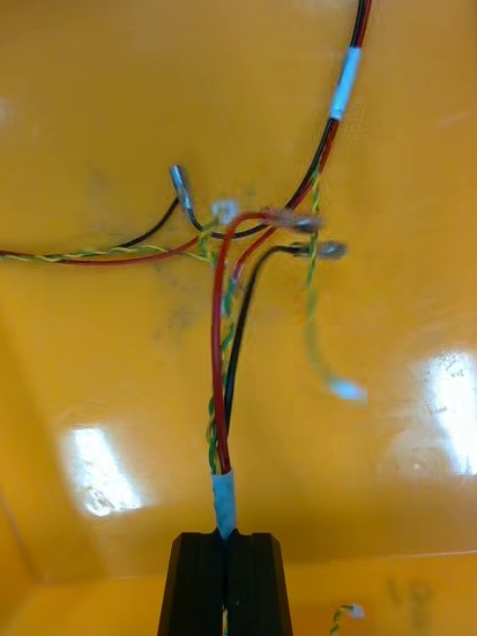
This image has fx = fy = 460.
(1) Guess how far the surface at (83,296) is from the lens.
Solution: 0.199 m.
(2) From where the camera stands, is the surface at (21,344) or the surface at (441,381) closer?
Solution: The surface at (441,381).
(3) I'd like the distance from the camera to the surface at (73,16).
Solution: 0.169 m.
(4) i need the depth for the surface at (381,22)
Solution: 0.154 m.
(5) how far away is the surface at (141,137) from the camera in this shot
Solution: 0.177 m.
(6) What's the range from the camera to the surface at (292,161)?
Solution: 0.170 m.
